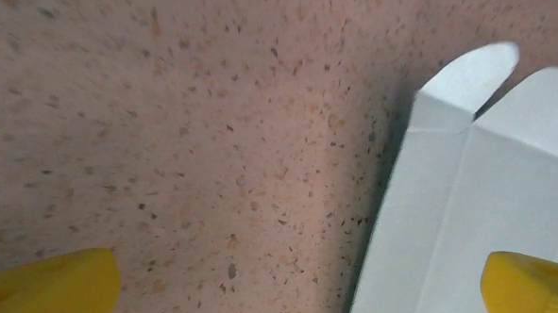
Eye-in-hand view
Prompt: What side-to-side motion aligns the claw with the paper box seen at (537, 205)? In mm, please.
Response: 156 to the right

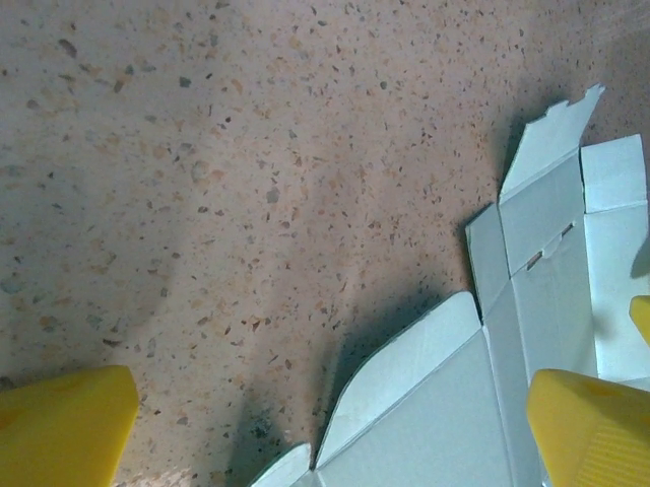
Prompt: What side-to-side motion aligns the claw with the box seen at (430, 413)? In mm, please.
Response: 44 to the right

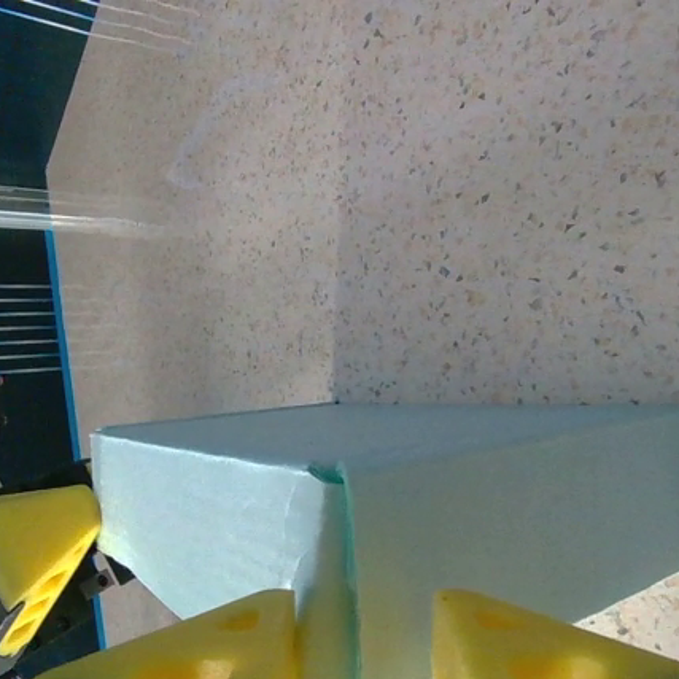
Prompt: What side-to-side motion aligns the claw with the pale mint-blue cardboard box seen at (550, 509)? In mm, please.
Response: 36 to the right

